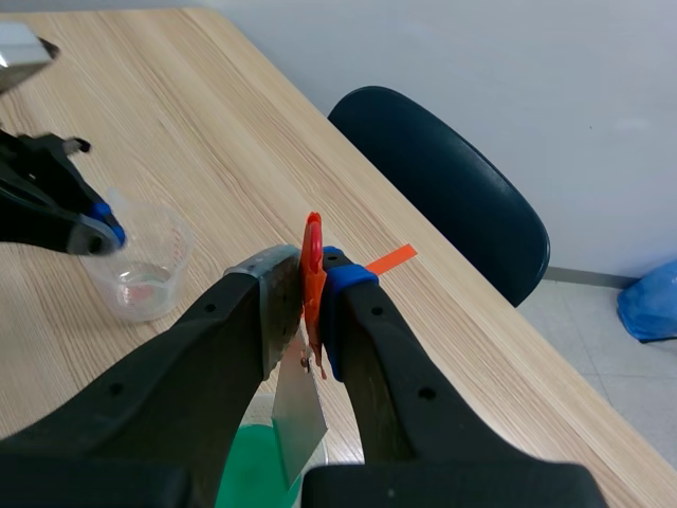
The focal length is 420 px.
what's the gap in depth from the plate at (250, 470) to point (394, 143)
33.3 centimetres.

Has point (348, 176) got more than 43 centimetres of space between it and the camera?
Yes.

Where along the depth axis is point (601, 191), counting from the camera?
129.4 centimetres.

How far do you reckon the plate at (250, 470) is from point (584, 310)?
169.8 centimetres.

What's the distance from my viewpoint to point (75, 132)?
52.8 centimetres.

